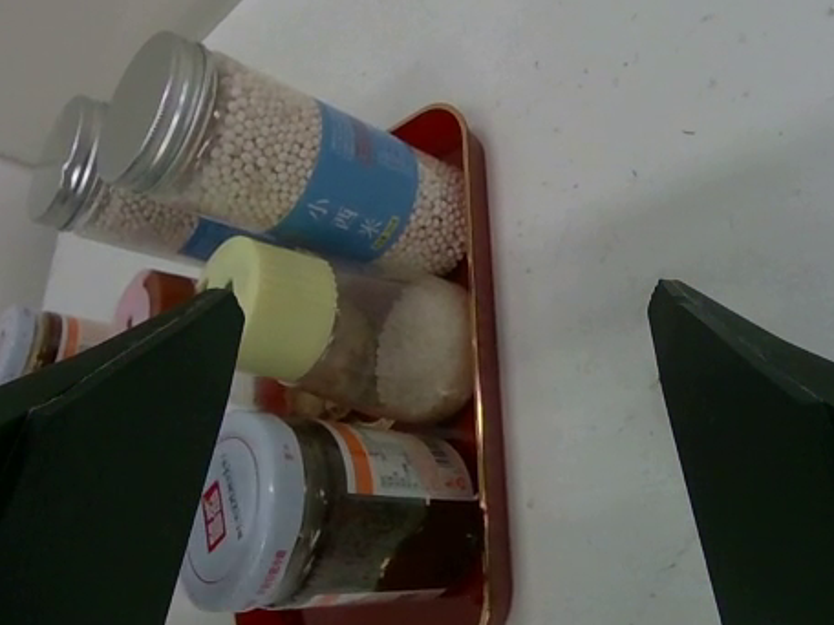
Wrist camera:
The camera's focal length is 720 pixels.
### Hey, is the tray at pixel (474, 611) within 290 mm of your fingertips right now?
Options: Yes | No
Yes

